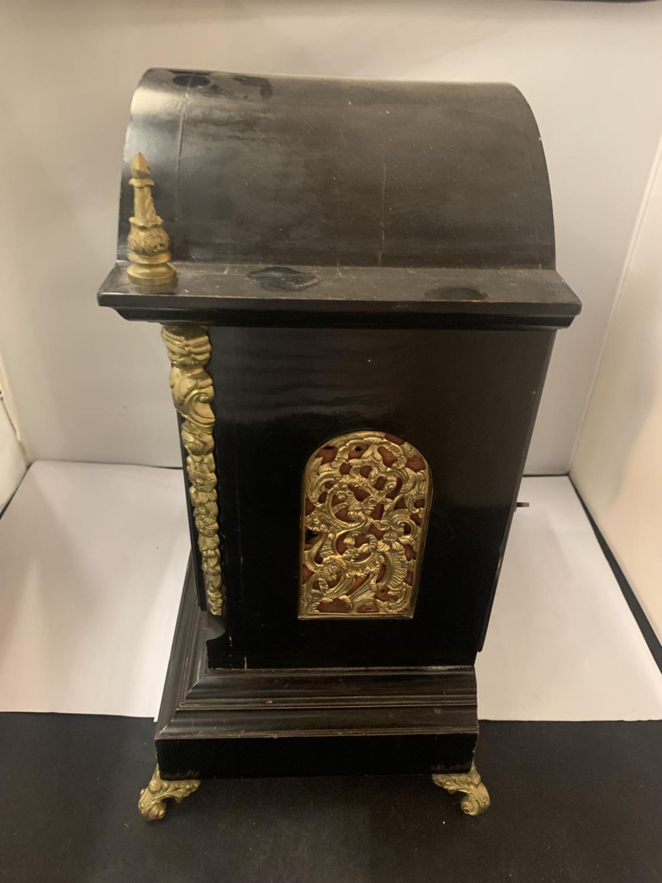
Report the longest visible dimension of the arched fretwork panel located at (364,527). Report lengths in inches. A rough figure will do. 4 in
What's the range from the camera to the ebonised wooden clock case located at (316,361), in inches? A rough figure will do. 17 in
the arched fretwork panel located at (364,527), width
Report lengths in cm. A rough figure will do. 6 cm
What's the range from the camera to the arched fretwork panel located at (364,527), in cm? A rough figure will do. 50 cm
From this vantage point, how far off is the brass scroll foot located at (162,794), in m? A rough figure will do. 0.56 m
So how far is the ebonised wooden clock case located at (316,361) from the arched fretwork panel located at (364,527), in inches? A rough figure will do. 4 in
